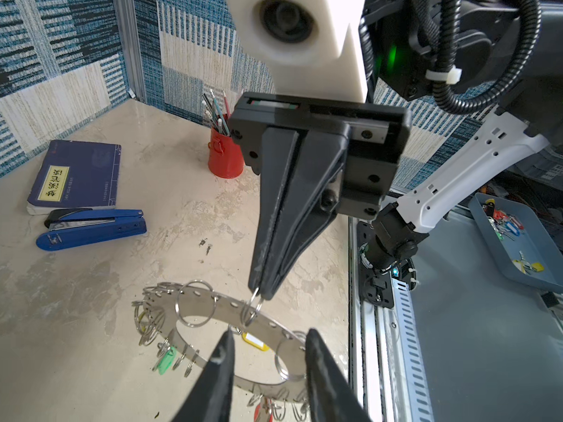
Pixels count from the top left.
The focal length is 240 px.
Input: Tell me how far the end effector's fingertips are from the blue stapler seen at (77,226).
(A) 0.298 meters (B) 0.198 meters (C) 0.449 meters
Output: C
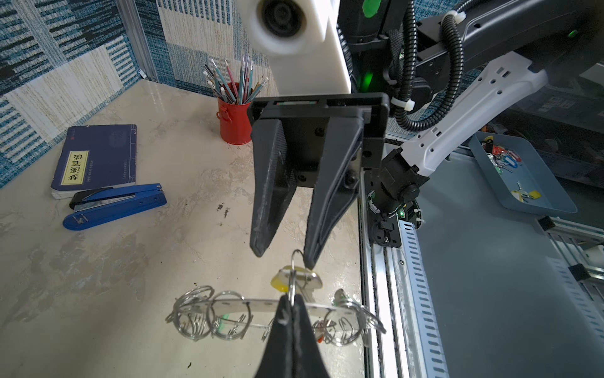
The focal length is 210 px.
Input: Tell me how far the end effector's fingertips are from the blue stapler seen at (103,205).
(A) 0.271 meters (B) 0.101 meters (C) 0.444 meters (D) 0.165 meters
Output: C
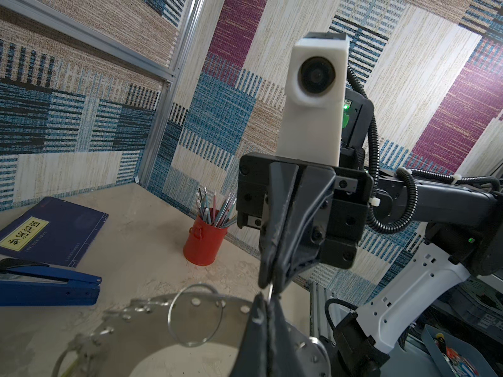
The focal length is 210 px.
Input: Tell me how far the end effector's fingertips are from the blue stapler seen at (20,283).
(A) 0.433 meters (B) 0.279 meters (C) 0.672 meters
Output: A
